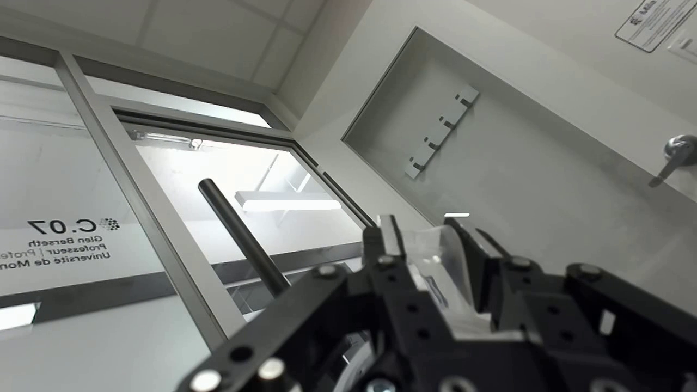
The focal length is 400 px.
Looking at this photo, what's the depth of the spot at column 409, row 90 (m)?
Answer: 1.874 m
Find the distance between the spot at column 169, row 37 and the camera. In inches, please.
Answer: 60.4 in
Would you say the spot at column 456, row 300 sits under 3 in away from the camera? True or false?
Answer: false
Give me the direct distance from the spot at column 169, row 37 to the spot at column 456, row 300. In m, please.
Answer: 1.685 m
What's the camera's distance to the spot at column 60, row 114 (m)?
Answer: 1.185 m
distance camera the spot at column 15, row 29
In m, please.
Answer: 1.176 m
